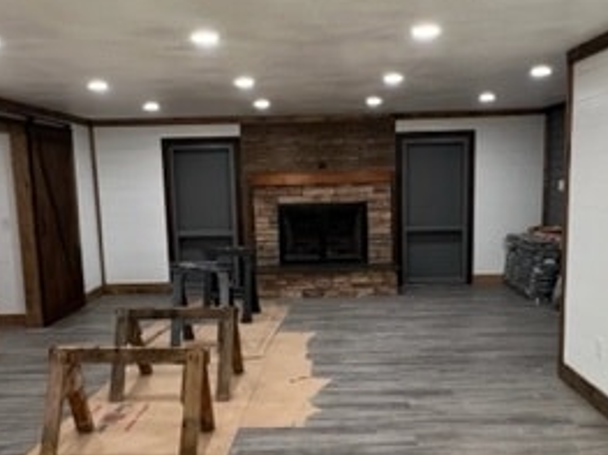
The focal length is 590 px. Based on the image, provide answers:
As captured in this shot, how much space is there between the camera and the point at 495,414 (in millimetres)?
3531

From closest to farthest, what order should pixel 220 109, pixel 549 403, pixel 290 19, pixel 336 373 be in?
pixel 290 19 → pixel 549 403 → pixel 336 373 → pixel 220 109

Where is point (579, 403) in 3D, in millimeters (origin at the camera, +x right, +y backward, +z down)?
(1770, -3657, 1131)

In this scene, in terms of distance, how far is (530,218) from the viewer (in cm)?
747

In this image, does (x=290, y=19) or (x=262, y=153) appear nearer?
(x=290, y=19)

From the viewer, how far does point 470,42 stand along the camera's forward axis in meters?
3.62

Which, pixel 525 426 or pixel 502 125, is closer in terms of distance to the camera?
pixel 525 426

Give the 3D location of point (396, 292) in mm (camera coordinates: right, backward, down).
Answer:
(1156, -7165, 812)

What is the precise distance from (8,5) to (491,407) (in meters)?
3.39

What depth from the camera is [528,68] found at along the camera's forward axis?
4.63 meters

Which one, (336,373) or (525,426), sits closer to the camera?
(525,426)

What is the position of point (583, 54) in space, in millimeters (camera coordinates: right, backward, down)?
(1806, -3799, -1100)

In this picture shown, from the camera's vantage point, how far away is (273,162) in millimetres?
7608

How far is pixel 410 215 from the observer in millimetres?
7686

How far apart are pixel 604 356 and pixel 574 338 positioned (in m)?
0.42

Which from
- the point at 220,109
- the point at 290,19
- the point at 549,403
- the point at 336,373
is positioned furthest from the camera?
the point at 220,109

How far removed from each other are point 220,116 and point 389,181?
2260mm

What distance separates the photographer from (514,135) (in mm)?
7408

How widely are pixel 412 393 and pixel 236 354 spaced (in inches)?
52.2

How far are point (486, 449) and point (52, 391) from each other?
2347 millimetres

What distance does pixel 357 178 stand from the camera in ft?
24.7

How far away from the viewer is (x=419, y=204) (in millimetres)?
7688

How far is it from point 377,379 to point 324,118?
4145 mm
